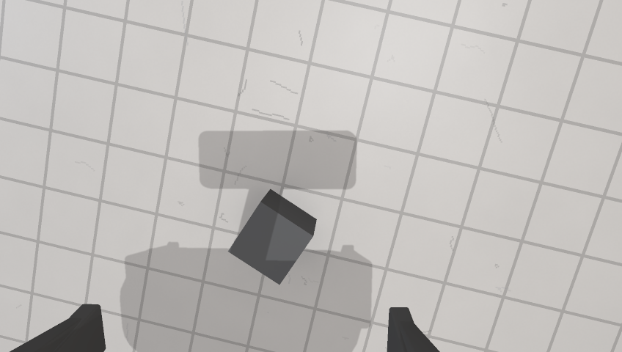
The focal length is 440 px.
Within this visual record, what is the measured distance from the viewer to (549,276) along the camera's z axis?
0.21 metres

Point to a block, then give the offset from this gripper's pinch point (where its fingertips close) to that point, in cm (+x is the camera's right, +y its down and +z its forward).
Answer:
(274, 237), offset (0.2, -1.5, 7.0)

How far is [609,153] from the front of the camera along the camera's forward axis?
20.3 centimetres

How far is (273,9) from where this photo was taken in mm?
202

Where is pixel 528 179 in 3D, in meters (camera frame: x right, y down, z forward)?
(0.102, 0.002, 0.207)

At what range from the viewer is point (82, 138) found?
21.8 cm

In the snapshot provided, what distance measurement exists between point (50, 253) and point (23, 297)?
3.1cm

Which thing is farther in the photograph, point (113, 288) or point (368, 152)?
point (113, 288)

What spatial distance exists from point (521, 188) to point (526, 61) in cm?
5.8

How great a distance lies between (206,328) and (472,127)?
0.17 metres

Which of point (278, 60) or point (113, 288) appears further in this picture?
point (113, 288)

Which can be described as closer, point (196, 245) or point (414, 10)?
point (414, 10)

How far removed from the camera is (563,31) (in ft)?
0.64

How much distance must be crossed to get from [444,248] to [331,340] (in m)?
0.07

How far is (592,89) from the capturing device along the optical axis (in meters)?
0.20

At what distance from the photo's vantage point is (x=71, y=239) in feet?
0.75

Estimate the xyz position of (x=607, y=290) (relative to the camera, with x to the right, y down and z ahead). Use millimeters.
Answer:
(143, 55, 214)

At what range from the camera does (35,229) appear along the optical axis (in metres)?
0.23
